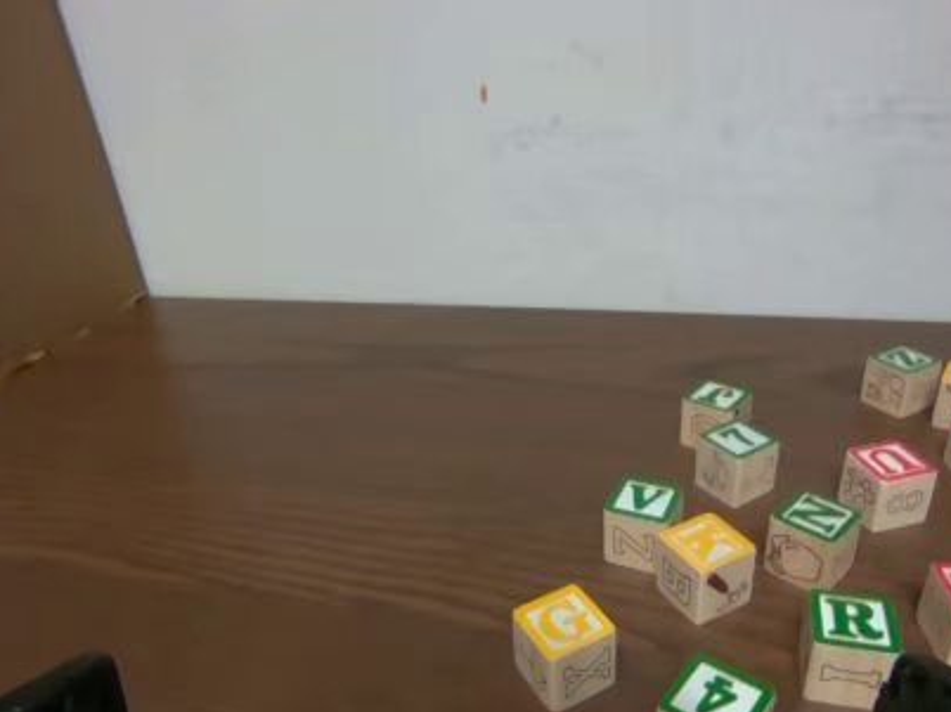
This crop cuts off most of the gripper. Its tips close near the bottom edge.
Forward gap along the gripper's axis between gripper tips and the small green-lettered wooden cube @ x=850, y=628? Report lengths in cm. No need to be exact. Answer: about 15 centimetres
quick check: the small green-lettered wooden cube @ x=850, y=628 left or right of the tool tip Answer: right
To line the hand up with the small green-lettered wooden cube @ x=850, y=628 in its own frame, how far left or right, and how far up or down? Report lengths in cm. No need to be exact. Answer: right: 13 centimetres / down: 12 centimetres
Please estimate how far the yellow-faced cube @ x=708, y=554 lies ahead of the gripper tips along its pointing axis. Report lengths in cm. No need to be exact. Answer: about 19 centimetres
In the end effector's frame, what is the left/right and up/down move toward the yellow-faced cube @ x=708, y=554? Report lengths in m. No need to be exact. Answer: right: 0.09 metres / down: 0.12 metres
